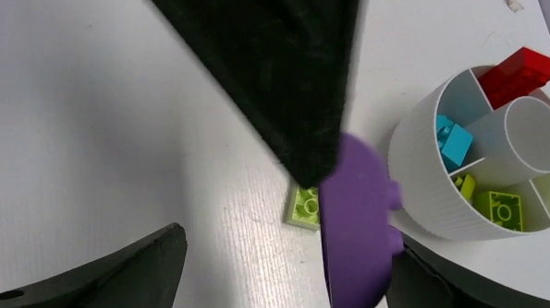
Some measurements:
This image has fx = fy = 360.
<question>What lateral correction lines the TCP up with the lime green lego near <500, 207>, in cm?</question>
<answer>right: 17.7 cm</answer>
<question>How far away along the pointing direction is the lime green lego near <500, 207> from the gripper fingertips, in cm?</question>
<answer>10.0 cm</answer>
